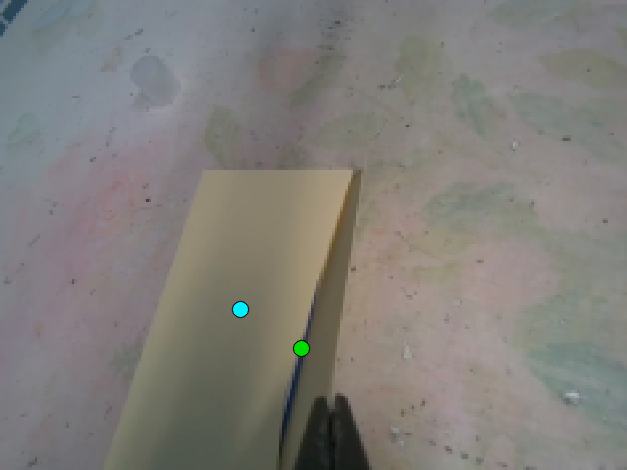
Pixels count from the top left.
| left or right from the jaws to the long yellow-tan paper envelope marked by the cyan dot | left |
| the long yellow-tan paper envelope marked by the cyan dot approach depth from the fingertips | 72 millimeters |
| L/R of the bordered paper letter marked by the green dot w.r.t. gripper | left |
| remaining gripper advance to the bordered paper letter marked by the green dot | 51 millimeters |
